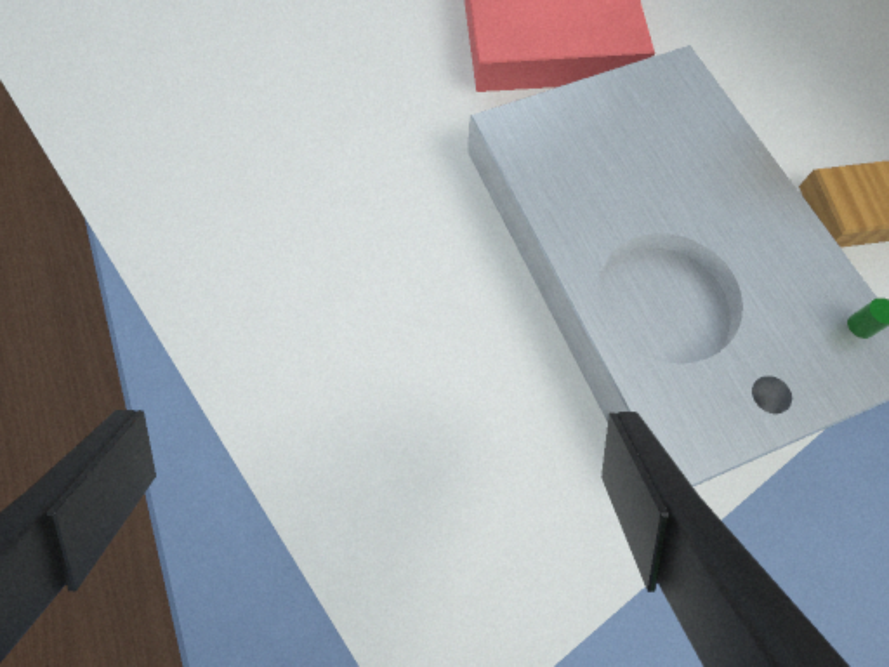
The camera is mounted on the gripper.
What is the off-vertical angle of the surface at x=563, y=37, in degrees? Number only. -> 90
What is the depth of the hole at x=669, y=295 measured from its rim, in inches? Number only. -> 0.3
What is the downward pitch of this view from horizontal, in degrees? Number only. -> 67
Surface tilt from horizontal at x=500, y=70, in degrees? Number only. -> 88
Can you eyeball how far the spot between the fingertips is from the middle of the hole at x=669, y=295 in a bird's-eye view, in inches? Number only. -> 3.1
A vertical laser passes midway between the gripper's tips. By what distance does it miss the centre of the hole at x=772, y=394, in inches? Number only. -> 3.5
